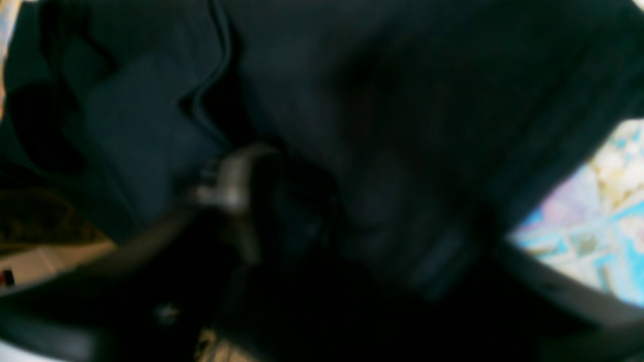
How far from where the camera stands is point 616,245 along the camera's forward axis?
0.270 ft

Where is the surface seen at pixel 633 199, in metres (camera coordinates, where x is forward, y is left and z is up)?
(0.079, -0.091, -0.005)

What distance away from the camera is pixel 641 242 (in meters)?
0.079

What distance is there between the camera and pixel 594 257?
85 millimetres

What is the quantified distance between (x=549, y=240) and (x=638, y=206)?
24mm

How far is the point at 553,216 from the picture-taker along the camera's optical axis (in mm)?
83

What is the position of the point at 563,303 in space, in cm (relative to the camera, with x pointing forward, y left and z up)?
(4.8, -4.3, -2.2)

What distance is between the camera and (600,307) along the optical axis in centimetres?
4.6

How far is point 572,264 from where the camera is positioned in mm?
88

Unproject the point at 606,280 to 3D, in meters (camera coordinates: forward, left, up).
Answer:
(0.085, -0.089, -0.031)

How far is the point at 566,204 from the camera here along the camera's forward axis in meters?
0.083

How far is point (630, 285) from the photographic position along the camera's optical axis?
0.082 meters

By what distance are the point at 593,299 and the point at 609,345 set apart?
1.4 cm

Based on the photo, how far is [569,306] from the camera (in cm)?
4.7
